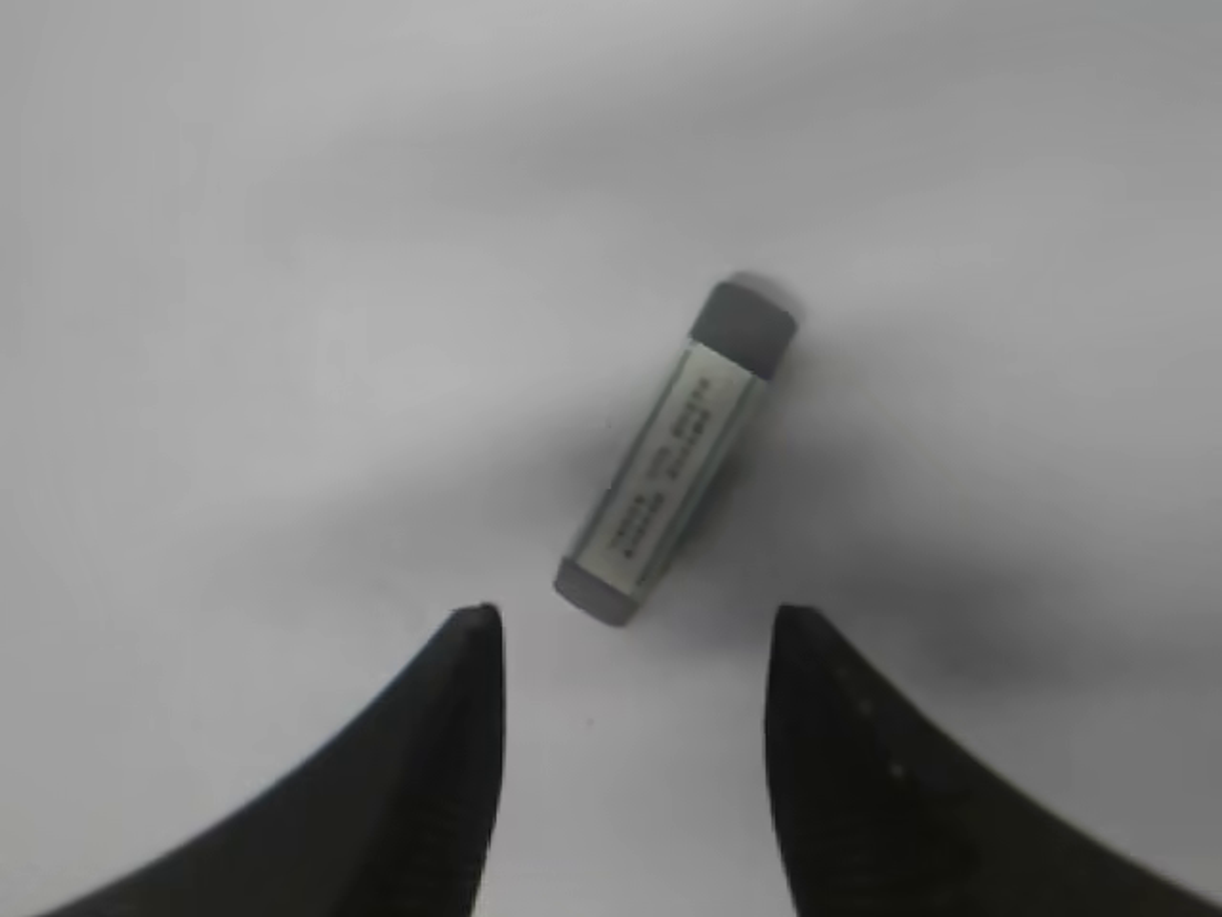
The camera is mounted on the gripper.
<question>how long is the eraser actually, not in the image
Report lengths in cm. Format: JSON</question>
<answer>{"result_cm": 6.3}</answer>
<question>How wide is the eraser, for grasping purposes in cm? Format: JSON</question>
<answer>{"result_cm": 1.5}</answer>
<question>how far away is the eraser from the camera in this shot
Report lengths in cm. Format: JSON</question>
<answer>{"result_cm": 15.2}</answer>
